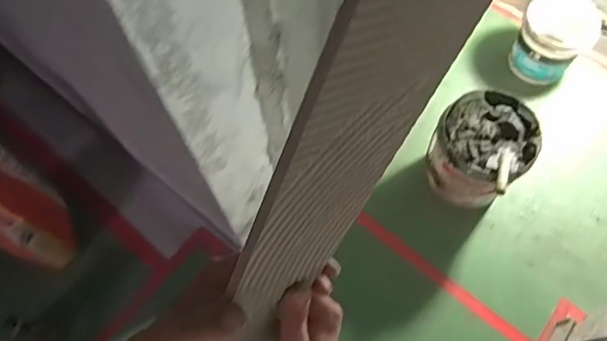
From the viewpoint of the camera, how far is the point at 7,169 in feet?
4.72

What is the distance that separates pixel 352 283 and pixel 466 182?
529 mm

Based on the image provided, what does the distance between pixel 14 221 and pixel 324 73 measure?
160.4 centimetres

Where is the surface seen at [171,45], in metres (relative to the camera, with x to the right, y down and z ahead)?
(-0.198, -0.186, 0.737)

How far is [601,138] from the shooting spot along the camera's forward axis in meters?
1.89

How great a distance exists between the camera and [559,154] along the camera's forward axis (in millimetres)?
1869

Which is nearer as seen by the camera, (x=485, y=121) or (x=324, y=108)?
(x=324, y=108)

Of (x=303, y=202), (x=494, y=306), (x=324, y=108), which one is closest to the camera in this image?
(x=324, y=108)

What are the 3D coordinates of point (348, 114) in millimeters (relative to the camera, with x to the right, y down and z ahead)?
(24, -30, 267)

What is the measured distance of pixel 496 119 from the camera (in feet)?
5.17

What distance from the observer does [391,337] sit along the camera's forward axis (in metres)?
1.70

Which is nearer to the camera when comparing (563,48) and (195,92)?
(195,92)

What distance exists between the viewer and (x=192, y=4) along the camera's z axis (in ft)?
2.35

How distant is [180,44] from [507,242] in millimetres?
1439

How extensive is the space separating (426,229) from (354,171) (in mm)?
1603

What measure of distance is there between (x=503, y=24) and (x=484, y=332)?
48.71 inches

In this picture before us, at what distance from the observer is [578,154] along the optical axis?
186.5 cm

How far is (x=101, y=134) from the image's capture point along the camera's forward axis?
2032mm

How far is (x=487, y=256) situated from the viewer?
1750 millimetres

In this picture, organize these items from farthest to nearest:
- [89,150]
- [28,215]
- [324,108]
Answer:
[89,150]
[28,215]
[324,108]

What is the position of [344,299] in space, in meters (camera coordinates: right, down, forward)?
(0.145, 0.453, 1.717)

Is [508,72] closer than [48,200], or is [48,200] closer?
[48,200]

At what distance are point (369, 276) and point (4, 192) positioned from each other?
1.19 metres
